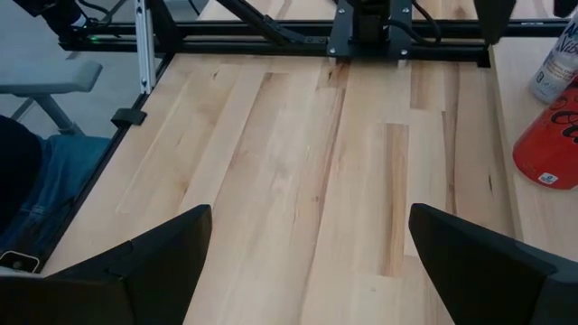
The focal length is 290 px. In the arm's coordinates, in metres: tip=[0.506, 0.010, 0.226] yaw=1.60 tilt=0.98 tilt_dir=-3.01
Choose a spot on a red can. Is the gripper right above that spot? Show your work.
Red can: pixel (546, 144)
Where the gripper would land: (329, 310)
Offset right in the picture ~ 0.201 m
Offset up in the picture ~ 0.111 m
Picture right, in the arm's axes = (cos(yaw), sin(yaw)) = (cos(1.60), sin(1.60)) = (-0.029, 1.000)
Picture up, in the arm's axes = (-sin(yaw), cos(yaw)) = (-1.000, -0.029)
Move = offset right * picture right + offset up * picture up = 0.201 * (-0.029, 1.000) + 0.111 * (-1.000, -0.029) = (-0.117, 0.198) m
New position = tip + move = (0.506, 0.010) + (-0.117, 0.198) = (0.389, 0.208) m
Distance to move = sqrt((-0.117)**2 + 0.198**2) = 0.230 m
Lined up (within 0.02 m)? 0.230 >= 0.02, so no
